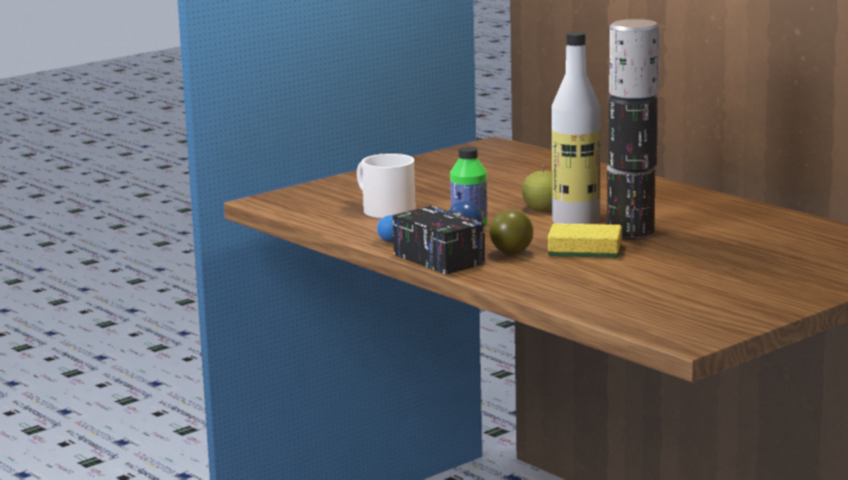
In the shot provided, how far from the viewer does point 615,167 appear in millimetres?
2848

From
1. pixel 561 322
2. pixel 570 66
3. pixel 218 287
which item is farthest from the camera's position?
pixel 218 287

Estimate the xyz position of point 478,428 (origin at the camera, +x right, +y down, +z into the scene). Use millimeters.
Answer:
(109, 377, 3754)

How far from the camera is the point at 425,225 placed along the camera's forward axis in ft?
9.062

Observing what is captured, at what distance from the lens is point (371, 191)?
3026 mm

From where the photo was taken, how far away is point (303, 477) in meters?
3.475

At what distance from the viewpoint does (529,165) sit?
130.42 inches

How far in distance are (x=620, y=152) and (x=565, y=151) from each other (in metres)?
0.116

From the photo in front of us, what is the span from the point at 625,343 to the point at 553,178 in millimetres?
543

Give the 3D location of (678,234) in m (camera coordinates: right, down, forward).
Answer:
(0.393, -0.009, 2.901)

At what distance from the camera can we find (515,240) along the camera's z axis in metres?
2.794

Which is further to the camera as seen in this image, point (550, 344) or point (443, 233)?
point (550, 344)

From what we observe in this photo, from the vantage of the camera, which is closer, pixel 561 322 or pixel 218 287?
pixel 561 322

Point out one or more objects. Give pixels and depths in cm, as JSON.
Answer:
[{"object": "mug", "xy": [387, 184], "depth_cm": 301.2}, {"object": "sponge", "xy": [585, 240], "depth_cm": 279.7}]

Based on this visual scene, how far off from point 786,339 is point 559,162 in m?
0.567

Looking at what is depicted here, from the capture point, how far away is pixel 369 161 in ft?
10.069

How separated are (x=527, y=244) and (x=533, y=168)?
502mm

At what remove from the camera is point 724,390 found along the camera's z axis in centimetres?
328.5
